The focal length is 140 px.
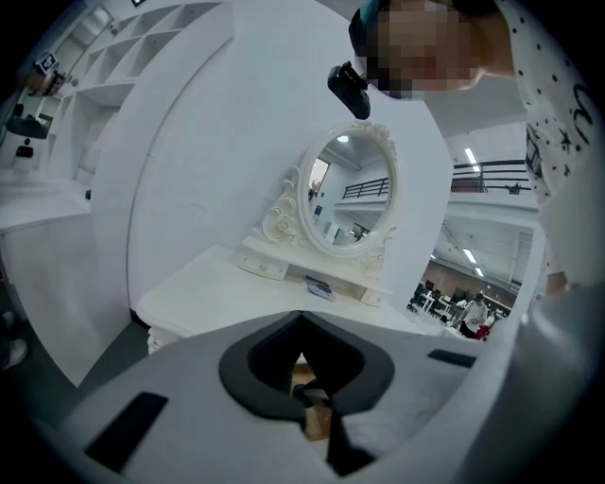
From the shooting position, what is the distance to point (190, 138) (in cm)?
44.9

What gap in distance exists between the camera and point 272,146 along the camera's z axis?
53.4 centimetres

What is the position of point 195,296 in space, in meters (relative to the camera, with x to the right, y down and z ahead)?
(-0.226, 0.116, 0.253)

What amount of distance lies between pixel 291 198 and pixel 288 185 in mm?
54

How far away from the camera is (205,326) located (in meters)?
0.201

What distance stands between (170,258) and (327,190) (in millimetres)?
800

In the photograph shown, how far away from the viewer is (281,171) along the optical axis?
0.565 m

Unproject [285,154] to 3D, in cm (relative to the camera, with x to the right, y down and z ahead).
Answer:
(-6.6, -37.4, 55.3)

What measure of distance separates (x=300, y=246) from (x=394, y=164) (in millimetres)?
650

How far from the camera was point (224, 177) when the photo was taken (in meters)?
0.524

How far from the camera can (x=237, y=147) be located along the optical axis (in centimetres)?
50.8

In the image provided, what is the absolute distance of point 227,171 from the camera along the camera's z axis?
0.522 metres

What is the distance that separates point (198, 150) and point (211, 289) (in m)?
0.581

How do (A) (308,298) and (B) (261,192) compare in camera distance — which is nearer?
(A) (308,298)

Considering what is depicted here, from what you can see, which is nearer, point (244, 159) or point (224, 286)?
point (224, 286)

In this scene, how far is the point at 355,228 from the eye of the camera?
69.0 cm

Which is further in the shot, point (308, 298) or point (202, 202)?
point (202, 202)

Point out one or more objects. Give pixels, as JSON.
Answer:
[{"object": "oval mirror", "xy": [346, 202]}]
